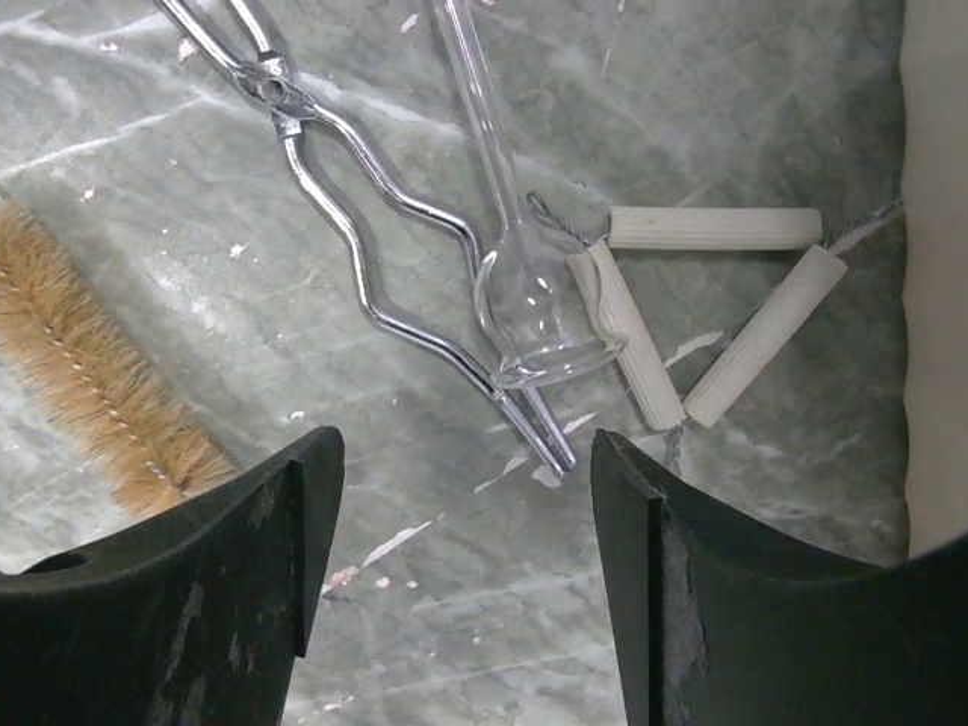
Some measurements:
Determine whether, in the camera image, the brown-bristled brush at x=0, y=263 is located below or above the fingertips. above
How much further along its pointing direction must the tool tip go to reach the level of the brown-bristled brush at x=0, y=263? 0.033 m
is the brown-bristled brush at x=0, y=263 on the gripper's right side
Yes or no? no
